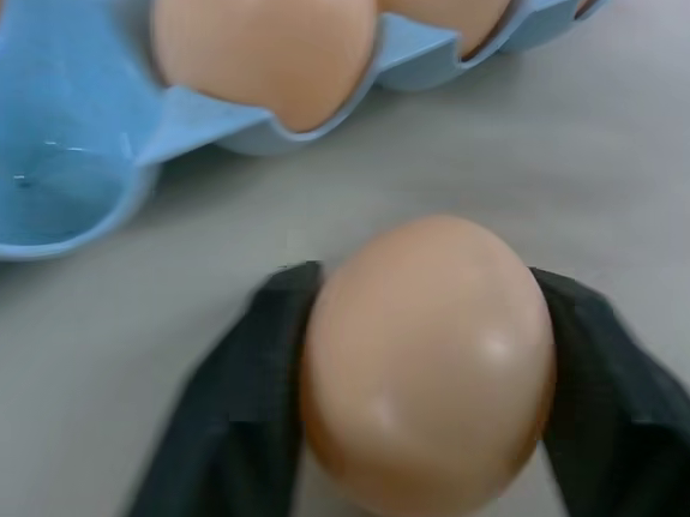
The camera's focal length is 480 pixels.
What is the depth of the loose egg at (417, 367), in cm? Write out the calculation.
Physical size ≈ 3.8 cm
Edges: (303, 367), (555, 367)
Size in pixels = 555 - 303 = 252 px
Depth = focal length * physical size / size in pixels = 480 * 3.8 / 252 = 7.2 cm
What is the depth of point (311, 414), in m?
0.070
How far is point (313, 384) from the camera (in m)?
0.070
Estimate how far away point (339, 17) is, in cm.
8.2
